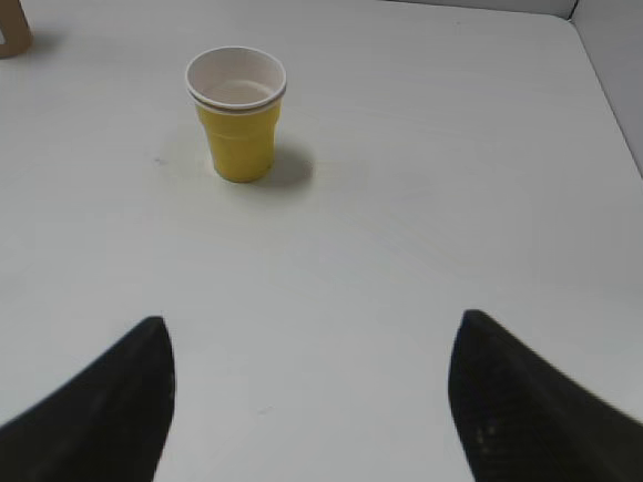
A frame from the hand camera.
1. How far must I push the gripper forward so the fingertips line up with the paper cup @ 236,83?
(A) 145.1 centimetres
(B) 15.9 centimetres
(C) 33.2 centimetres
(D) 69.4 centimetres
C
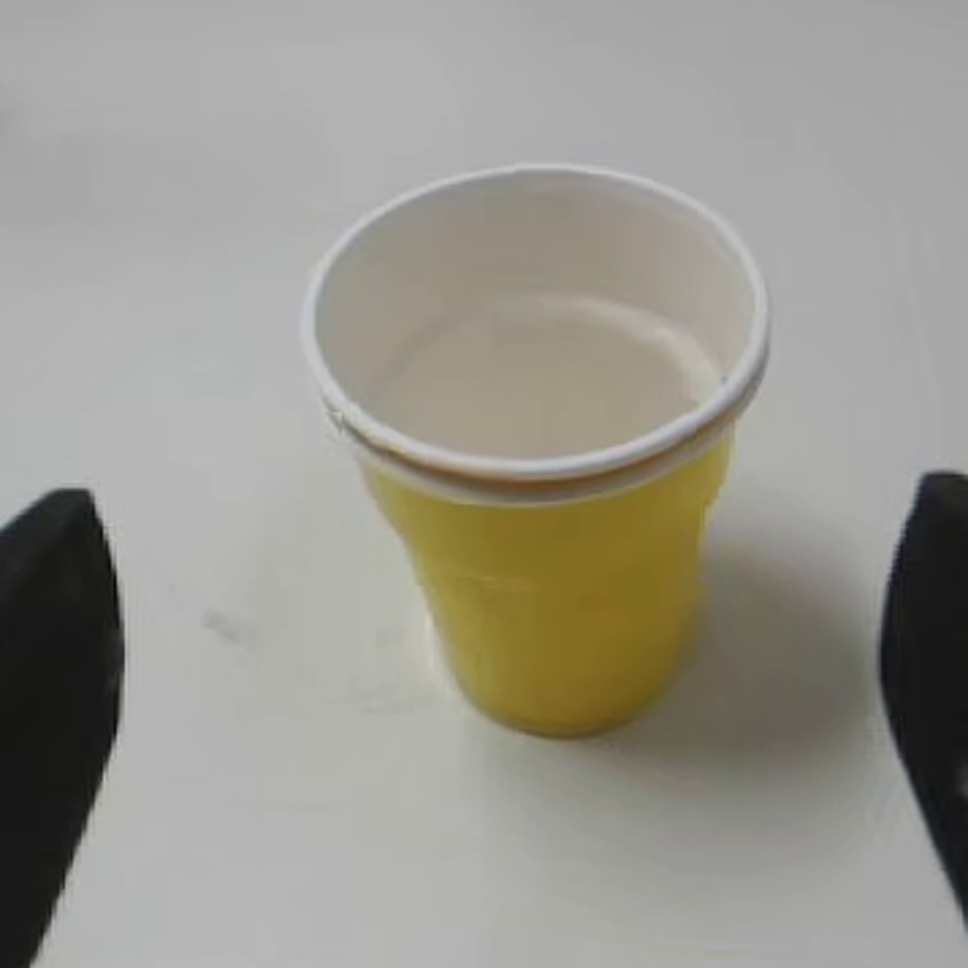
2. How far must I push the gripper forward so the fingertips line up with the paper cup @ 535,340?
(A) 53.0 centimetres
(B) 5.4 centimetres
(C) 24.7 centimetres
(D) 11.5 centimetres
D
